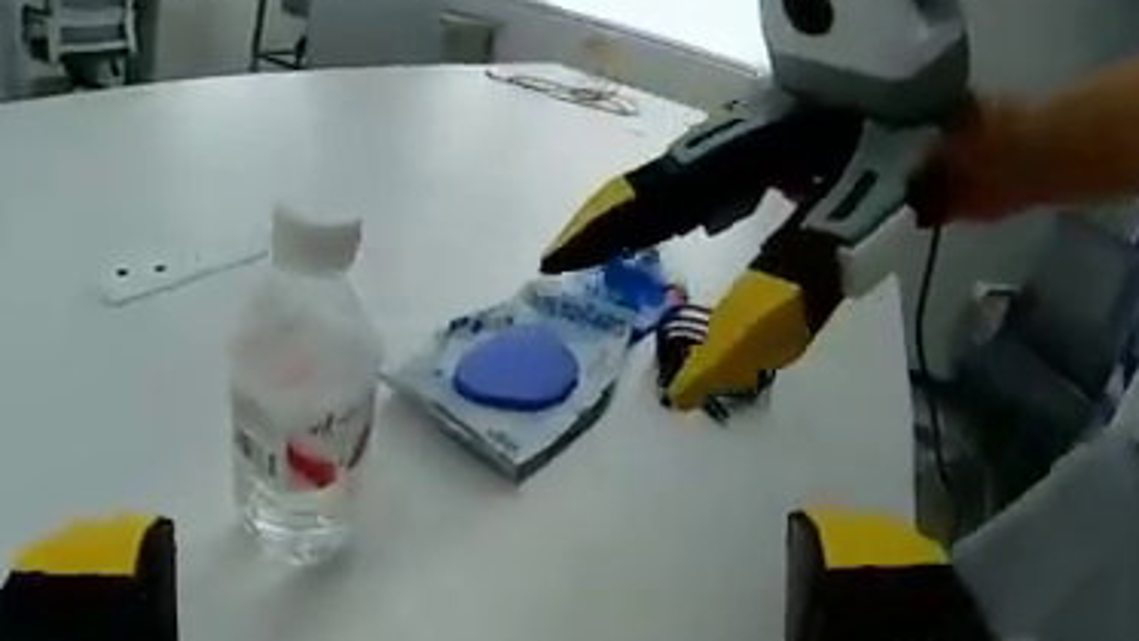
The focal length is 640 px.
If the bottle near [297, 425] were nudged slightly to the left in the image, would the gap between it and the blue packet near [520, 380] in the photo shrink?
no
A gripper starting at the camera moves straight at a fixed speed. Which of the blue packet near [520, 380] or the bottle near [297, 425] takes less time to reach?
the bottle
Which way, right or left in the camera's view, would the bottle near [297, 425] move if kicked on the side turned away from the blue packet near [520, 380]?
right
